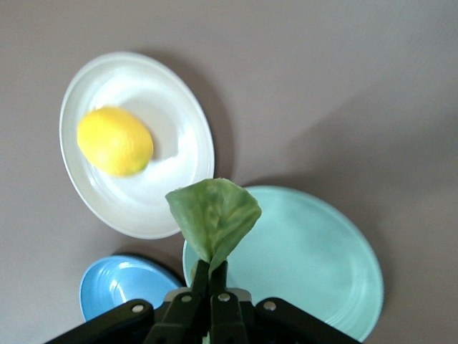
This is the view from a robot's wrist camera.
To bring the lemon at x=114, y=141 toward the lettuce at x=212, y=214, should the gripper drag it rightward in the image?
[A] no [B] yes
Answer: B
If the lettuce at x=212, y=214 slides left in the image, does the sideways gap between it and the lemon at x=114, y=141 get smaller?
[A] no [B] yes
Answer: B
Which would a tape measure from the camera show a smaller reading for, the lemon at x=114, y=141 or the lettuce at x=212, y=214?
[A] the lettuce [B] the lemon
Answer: A
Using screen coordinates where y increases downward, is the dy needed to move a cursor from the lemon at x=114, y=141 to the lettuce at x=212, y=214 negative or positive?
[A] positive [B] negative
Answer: A
